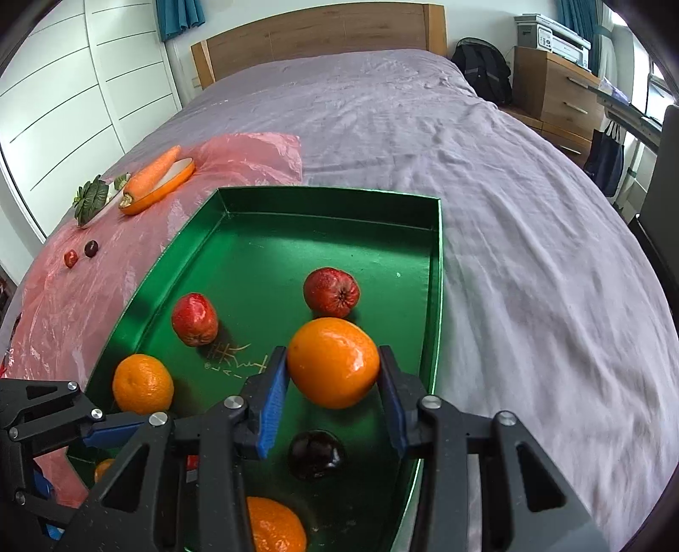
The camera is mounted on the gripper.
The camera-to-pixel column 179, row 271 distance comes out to 8.4 inches.
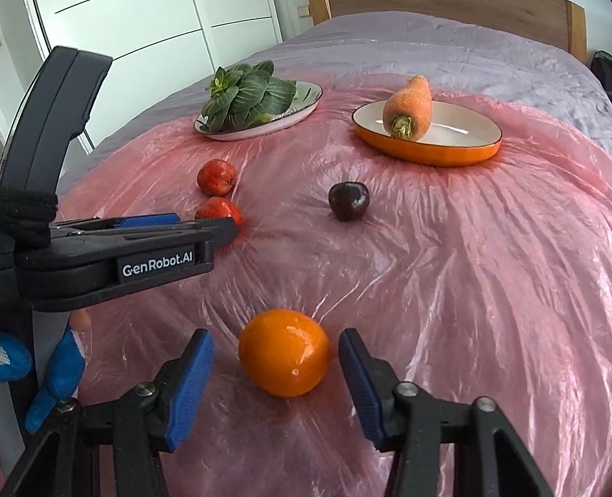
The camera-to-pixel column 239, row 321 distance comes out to 5.8 inches.
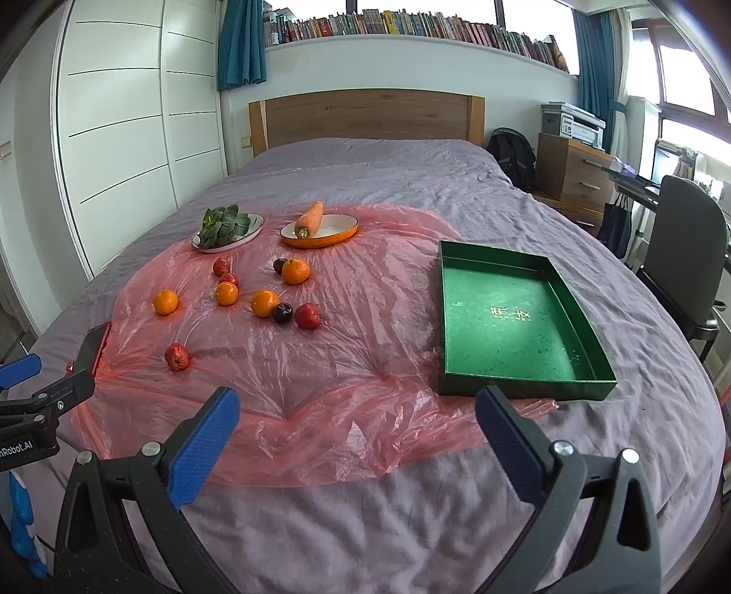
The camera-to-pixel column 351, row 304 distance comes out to 14.7 inches.
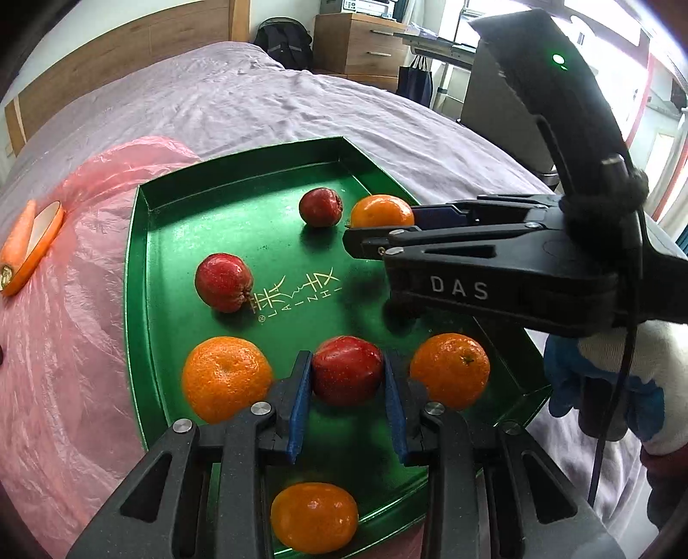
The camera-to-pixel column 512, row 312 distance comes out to 2.5 inches.
